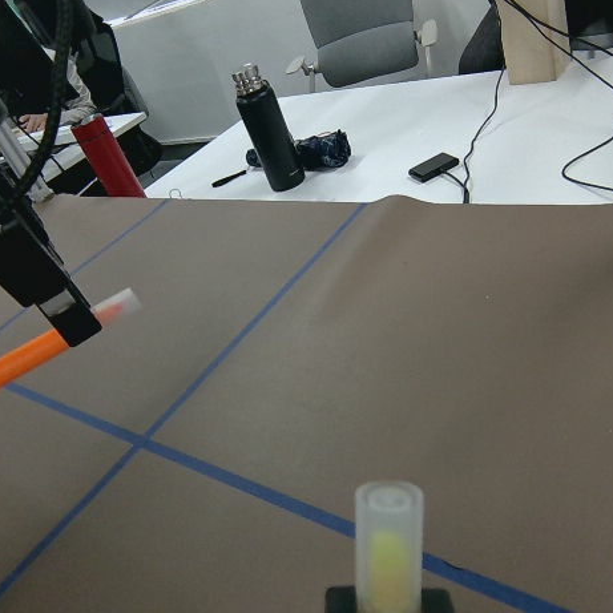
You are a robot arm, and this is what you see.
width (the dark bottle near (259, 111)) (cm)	6.7
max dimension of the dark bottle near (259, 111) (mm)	224
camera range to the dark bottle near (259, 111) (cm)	107.1
